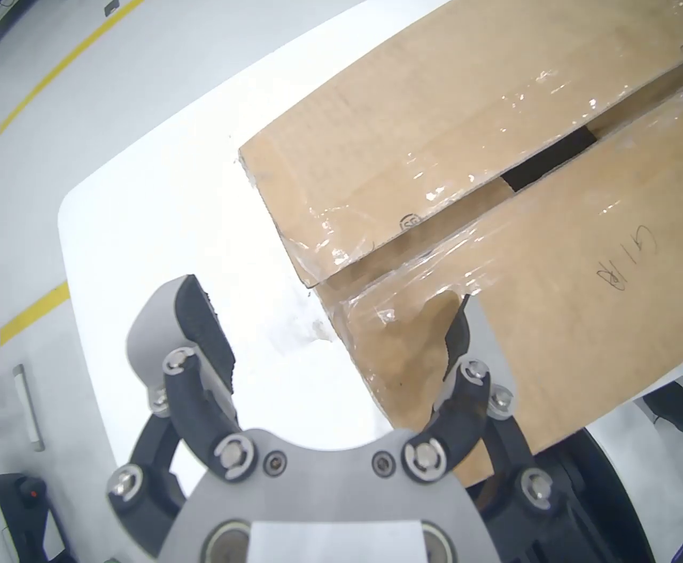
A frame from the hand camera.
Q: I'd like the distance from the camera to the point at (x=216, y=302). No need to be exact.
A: Maybe 34 cm.
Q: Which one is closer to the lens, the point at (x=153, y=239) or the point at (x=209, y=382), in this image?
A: The point at (x=209, y=382) sits closer.
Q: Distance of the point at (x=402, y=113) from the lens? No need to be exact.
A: I'd estimate 15 cm.
